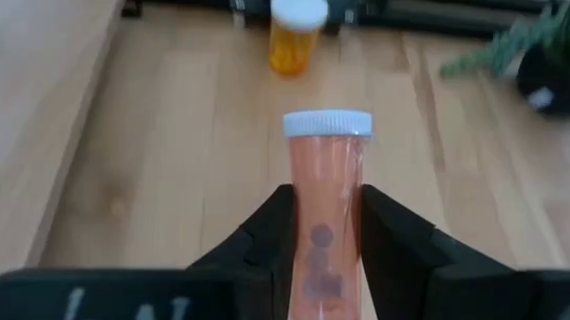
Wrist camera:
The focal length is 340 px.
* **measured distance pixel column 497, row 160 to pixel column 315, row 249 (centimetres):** 27.6
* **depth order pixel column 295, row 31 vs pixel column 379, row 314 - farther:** pixel column 295, row 31
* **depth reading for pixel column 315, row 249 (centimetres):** 9.4
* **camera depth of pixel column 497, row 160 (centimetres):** 29.8
